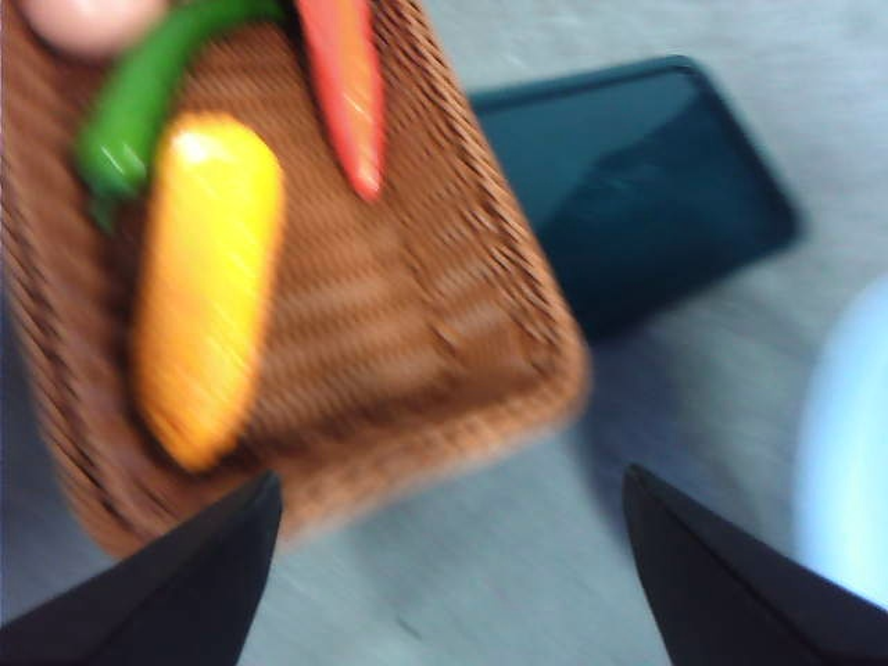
Distance from the jaw tips to the basket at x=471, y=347 along the approach axis (cm)? Roughly is fine. Digits only.
17

Does the carrot lie on the left-hand or right-hand side of the gripper?
left

Euclidean distance, fingertips → the corn (cm)? Roughly is fine. Digits only.
16

how far to the green pepper from gripper tips in each direction
Use cm. Roughly is fine. Digits only. Use signs: + is left and down and forward.
[14, -7, 18]

Project the fingertip-to-carrot vector onto the approach axis: how long is it (cm)? Roughly is fine. Digits only.
23

